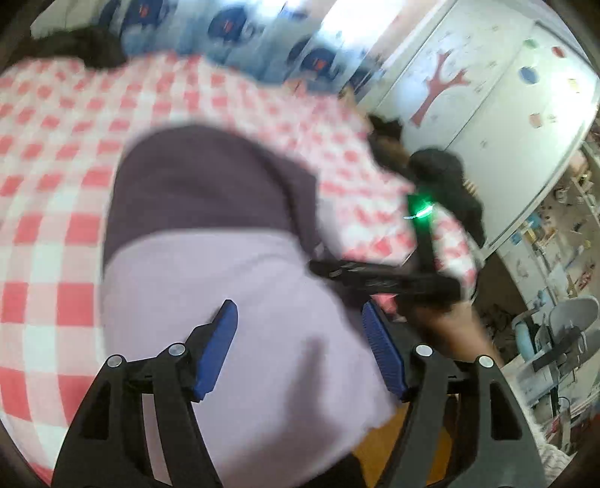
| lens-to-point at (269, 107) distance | 0.746 m |
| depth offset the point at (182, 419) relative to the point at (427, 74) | -1.071 m |
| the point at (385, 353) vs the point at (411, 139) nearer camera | The point at (385, 353) |
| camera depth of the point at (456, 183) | 0.933 m |
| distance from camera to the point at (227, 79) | 0.653 m |
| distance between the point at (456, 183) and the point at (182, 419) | 1.268 m |
